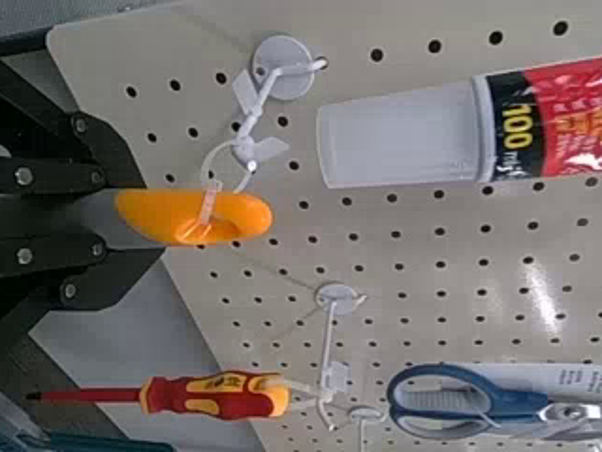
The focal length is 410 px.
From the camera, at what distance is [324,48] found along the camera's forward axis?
0.691ft

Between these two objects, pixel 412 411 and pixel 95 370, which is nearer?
pixel 412 411

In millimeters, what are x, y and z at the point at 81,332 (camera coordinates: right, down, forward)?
(-246, 121, 477)

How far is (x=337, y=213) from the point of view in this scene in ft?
0.89

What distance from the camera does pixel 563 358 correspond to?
315mm

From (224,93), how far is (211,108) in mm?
13

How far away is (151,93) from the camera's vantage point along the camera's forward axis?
0.24 meters

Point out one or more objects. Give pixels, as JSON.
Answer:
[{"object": "orange-yellow handle", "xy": [204, 213]}]

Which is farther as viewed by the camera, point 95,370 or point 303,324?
point 95,370

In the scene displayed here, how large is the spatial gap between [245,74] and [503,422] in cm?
23.1

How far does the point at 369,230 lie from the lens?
10.76 inches

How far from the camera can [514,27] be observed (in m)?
0.19

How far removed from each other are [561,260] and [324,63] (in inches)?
7.90

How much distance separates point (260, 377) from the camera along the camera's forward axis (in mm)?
260

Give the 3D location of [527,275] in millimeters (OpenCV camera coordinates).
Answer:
(158, 35, 272)

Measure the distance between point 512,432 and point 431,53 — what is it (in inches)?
8.91

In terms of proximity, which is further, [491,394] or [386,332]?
[386,332]

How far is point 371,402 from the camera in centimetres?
39.7
